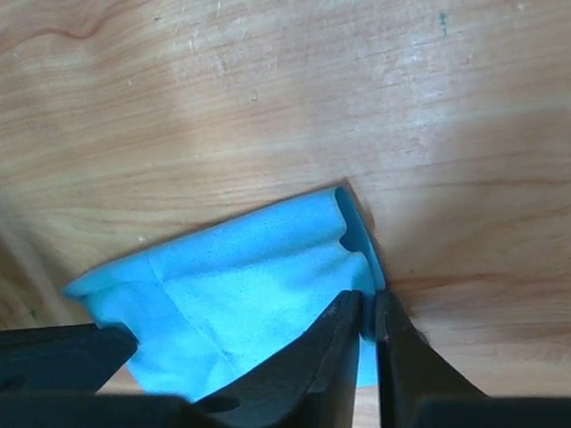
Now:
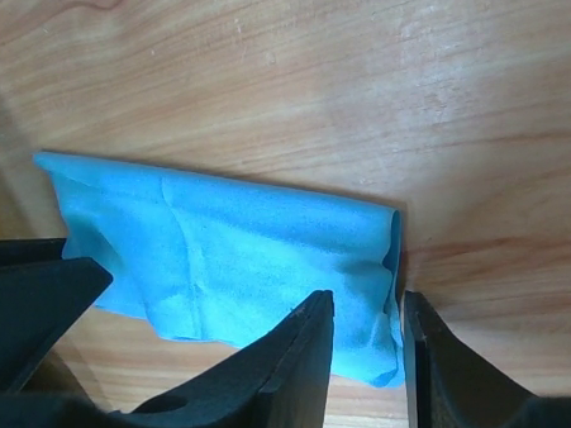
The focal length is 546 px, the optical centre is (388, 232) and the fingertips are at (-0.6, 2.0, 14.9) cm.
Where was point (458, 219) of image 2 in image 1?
[440, 254]
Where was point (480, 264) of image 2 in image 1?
[461, 296]
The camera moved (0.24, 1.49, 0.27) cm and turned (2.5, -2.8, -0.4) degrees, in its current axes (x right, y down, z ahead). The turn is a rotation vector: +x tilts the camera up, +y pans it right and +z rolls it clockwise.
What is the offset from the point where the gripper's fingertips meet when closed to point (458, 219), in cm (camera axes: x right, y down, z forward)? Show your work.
Same point in image 1: (440, 254)
Lens distortion: small
With the camera's turn undone = (440, 254) rotated by (-2.5, 2.8, 0.4) degrees = (467, 279)
Disparity in y = 279 - 219 = 60 px
Pixels from centre = 279 - 232 = 47 px
Depth = (focal length * move down - pixels from centre * move ahead) / disparity = (546 * 1.49 - 47 * 0.27) / 60 = (813.54 - 12.69) / 60 = 800.85 / 60 = 13.3 cm
Right of the camera = (x - centre x) * depth / focal length = (458 - 388) * 13.3 / 546 = 1.7 cm
Down from the camera = (y - centre y) * depth / focal length = (219 - 232) * 13.3 / 546 = -0.3 cm
Offset = (right, down, depth) - fingertips = (1.7, -0.3, 13.3) - (-0.6, 2.0, 14.9) = (2.3, -2.3, -1.6) cm
Between the fingers? no
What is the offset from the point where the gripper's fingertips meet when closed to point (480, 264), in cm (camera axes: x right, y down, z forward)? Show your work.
Same point in image 1: (461, 296)
Lens distortion: small
With the camera's turn undone = (461, 296) rotated by (-2.5, 2.8, 0.4) degrees = (488, 322)
Disparity in y = 322 - 264 = 58 px
Pixels from centre = 322 - 232 = 90 px
Depth = (focal length * move down - pixels from centre * move ahead) / disparity = (546 * 1.49 - 90 * 0.27) / 58 = (813.54 - 24.3) / 58 = 789.24 / 58 = 13.6 cm
Right of the camera = (x - centre x) * depth / focal length = (480 - 388) * 13.6 / 546 = 2.3 cm
Down from the camera = (y - centre y) * depth / focal length = (264 - 232) * 13.6 / 546 = 0.8 cm
Offset = (right, down, depth) - fingertips = (2.3, 0.8, 13.6) - (-0.6, 2.0, 14.9) = (2.9, -1.2, -1.3) cm
Between the fingers? maybe
